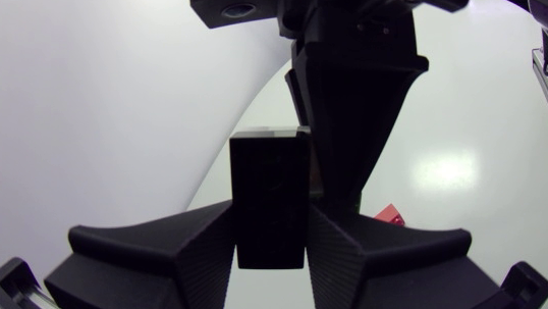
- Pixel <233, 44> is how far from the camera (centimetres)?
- ~85.0 cm.
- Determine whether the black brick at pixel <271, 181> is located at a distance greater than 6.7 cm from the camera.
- Yes.
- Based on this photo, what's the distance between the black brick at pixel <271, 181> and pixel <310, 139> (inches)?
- ~0.9 in.
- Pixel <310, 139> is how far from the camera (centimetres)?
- ~9.4 cm.
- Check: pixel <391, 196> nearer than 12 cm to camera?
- No.
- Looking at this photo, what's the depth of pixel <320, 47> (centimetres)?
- ~6.7 cm.
